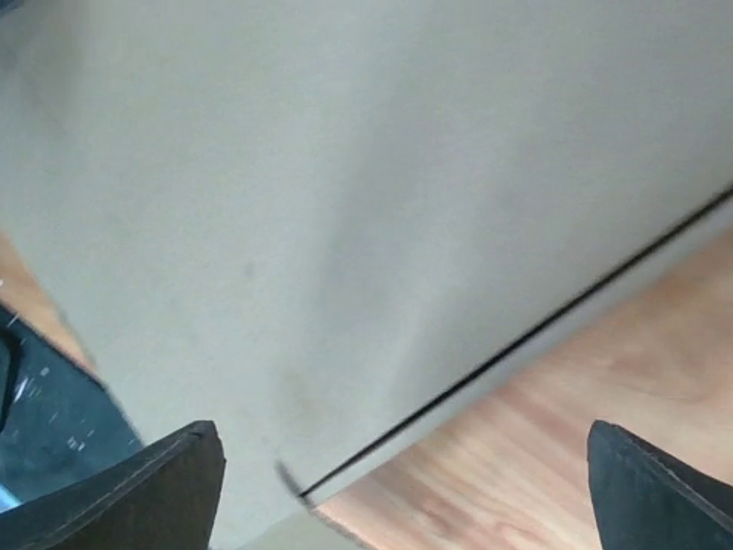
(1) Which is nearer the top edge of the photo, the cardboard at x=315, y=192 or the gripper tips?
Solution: the cardboard at x=315, y=192
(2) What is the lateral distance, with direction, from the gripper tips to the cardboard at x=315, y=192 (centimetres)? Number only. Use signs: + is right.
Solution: -2
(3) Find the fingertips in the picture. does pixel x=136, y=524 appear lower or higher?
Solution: lower
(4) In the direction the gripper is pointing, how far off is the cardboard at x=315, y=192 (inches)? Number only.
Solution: 3
